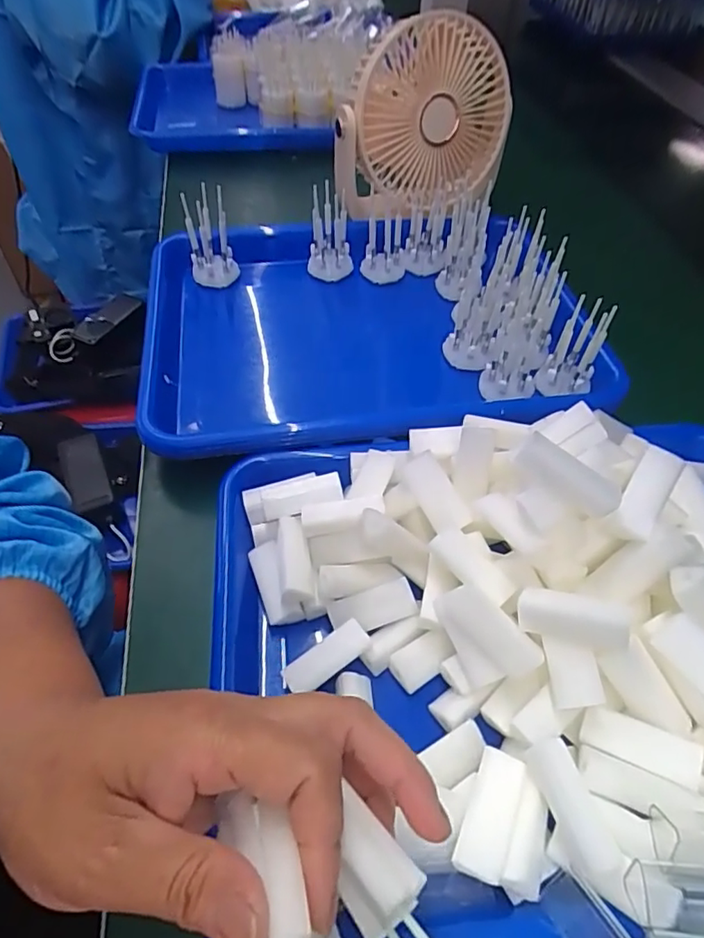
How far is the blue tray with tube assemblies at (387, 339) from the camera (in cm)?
42.4
